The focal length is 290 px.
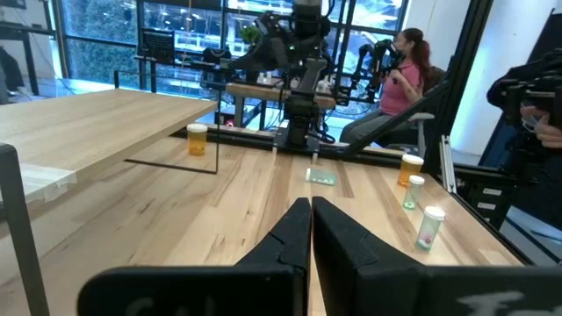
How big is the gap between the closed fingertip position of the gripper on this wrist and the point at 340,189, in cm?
49.6

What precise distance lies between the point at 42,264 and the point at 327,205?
0.36 meters

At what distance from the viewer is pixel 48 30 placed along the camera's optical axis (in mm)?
3437

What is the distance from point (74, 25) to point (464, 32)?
4.94 metres

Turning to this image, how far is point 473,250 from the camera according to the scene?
44.0 centimetres

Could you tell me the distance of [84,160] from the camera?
0.22 meters

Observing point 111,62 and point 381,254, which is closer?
point 381,254

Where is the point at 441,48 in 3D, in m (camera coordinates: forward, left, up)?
(3.548, -1.980, 1.410)

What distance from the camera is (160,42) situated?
12.534ft

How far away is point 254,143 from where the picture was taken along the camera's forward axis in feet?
2.52

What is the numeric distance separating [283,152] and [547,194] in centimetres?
295.6

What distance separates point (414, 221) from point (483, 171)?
0.41 metres

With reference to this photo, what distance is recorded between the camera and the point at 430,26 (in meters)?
3.58

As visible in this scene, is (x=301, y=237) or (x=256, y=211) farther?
(x=256, y=211)

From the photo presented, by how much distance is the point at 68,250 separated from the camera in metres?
0.33

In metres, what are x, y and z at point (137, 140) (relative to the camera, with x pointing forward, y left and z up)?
(0.283, 0.147, 0.021)

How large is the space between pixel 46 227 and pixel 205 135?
35.3cm

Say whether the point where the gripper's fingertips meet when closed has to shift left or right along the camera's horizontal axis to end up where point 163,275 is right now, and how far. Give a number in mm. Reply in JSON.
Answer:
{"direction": "left", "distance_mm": 25}

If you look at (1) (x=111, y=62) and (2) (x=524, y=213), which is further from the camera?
(1) (x=111, y=62)

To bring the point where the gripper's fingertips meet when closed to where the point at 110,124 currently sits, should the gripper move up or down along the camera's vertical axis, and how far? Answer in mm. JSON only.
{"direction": "up", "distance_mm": 61}

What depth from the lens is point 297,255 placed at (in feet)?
0.20

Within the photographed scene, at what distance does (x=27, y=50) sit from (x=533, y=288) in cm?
468.4

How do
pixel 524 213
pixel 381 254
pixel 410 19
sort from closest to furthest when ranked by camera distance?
pixel 381 254 → pixel 524 213 → pixel 410 19

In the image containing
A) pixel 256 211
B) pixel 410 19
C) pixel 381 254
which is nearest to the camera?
pixel 381 254

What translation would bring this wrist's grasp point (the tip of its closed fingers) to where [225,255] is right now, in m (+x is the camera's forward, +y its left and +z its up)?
(0.247, 0.084, -0.101)

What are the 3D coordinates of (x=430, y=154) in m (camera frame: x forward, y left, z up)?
(0.741, -0.384, 0.015)

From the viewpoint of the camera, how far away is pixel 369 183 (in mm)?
637
